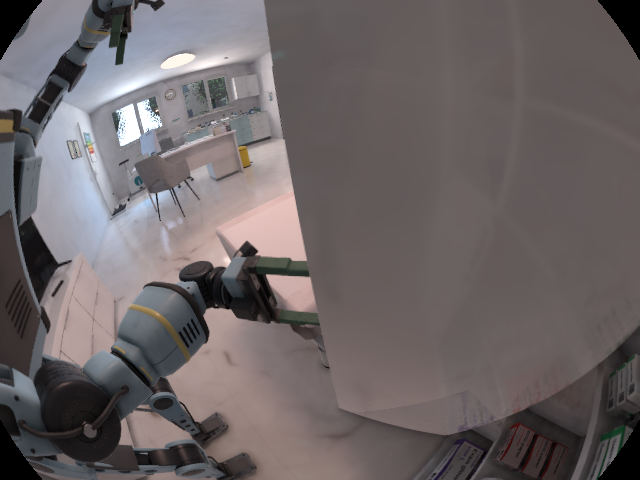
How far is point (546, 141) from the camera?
0.070 metres

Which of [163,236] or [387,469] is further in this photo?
[163,236]

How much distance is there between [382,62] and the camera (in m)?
0.094

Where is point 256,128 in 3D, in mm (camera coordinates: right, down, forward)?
(-1788, -3140, 5511)

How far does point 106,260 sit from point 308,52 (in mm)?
3210

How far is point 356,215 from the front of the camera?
0.547 feet

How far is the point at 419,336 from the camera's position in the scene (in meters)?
0.220

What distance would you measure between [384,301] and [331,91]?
0.623 ft

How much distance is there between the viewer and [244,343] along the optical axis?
1034mm

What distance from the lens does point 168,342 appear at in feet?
0.691

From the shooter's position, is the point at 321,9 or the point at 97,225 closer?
the point at 321,9

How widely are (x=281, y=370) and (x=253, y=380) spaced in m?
0.147

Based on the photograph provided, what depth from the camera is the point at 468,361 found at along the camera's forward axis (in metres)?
0.209

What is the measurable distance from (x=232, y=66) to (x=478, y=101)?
7.128 m

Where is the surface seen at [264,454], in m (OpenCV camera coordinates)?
(-0.224, 0.867, 0.572)

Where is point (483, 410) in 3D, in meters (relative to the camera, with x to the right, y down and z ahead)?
(0.356, 0.371, 0.282)

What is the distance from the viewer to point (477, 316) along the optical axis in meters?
0.165

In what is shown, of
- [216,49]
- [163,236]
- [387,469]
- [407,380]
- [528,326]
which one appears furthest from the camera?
[216,49]

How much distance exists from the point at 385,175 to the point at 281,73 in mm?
102

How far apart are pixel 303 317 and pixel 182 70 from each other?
239.75 inches

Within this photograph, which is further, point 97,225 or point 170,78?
point 170,78

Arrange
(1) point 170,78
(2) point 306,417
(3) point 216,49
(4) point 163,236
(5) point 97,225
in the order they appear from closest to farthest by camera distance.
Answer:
1. (2) point 306,417
2. (4) point 163,236
3. (5) point 97,225
4. (3) point 216,49
5. (1) point 170,78

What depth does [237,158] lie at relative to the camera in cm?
331.1
